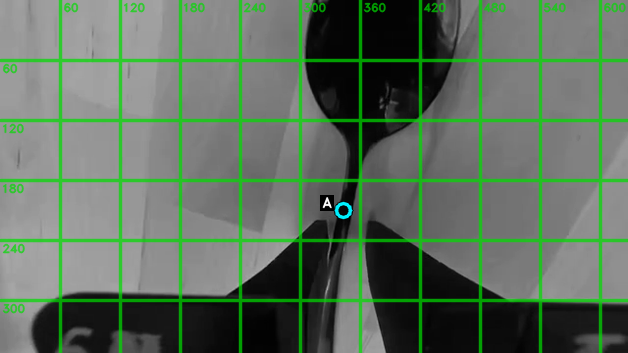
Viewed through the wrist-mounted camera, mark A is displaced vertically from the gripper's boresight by 1 cm up.
